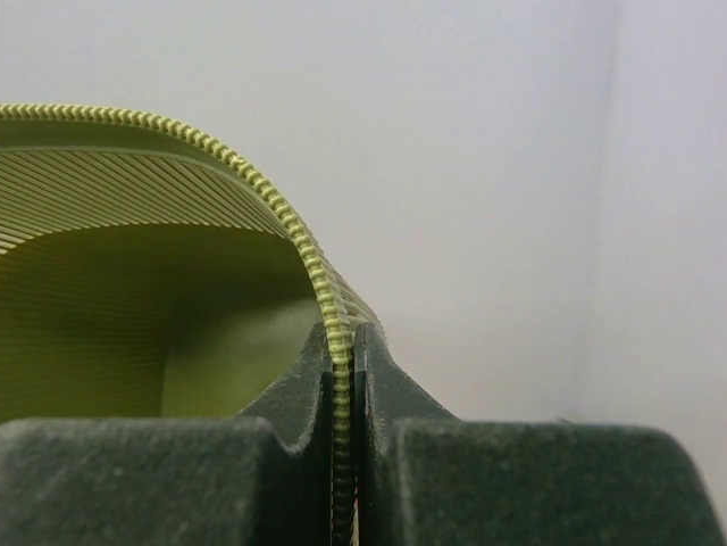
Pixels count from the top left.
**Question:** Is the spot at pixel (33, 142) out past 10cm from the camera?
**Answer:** Yes

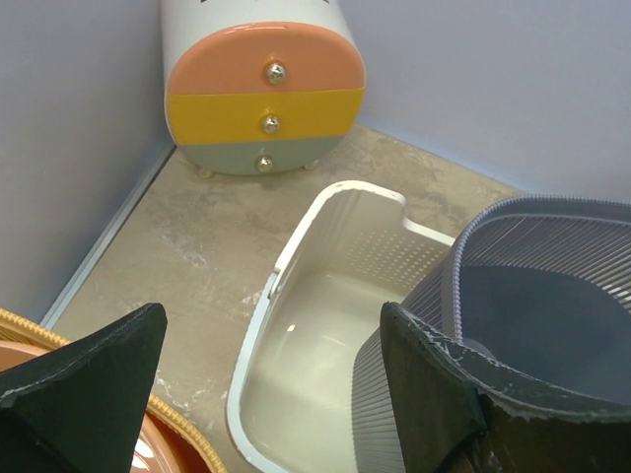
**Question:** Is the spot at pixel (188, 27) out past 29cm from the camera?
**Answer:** Yes

